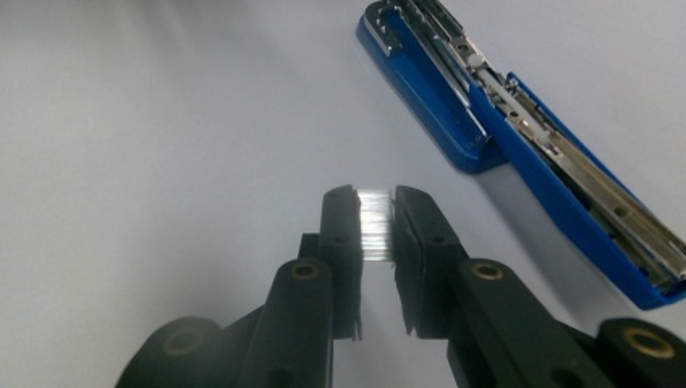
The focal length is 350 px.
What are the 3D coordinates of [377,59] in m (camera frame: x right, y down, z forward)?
(0.022, -0.083, 0.216)

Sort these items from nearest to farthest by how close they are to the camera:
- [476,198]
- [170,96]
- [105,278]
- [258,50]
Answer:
1. [105,278]
2. [476,198]
3. [170,96]
4. [258,50]

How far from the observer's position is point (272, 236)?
6.37 inches

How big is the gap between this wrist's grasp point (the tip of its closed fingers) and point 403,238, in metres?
0.027

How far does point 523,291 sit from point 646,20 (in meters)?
0.295

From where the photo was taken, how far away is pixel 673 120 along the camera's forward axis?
7.92 inches

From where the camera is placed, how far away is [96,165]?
0.590 feet

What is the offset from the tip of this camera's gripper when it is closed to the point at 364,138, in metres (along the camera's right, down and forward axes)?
(0.003, -0.037, 0.079)

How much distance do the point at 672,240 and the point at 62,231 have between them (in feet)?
0.811

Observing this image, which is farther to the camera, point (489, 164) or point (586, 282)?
point (489, 164)

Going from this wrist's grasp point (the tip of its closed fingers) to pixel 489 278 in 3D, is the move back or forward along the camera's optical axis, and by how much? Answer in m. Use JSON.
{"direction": "back", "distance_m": 0.045}

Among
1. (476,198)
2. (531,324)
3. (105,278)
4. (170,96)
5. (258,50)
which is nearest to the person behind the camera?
(531,324)

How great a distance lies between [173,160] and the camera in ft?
0.597

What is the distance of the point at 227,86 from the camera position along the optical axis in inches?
8.26

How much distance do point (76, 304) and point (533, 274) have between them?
0.196 meters

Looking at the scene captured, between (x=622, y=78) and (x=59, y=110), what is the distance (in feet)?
1.108

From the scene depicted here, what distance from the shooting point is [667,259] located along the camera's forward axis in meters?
0.117

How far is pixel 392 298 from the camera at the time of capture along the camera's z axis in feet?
0.488

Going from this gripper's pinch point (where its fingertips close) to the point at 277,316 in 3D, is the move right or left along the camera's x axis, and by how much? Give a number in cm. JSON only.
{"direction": "left", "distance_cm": 2.0}

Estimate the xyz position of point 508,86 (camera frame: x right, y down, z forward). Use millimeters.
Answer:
(80, -52, 169)

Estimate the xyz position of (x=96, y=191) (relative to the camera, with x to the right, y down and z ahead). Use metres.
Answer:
(-0.122, -0.001, 0.172)

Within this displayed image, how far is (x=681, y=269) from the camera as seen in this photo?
115mm

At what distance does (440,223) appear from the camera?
0.082 metres

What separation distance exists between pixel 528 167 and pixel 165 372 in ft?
0.496

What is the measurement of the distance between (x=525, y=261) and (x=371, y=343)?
0.258ft

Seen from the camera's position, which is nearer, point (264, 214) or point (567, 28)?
point (264, 214)

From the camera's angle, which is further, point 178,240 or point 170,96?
point 170,96
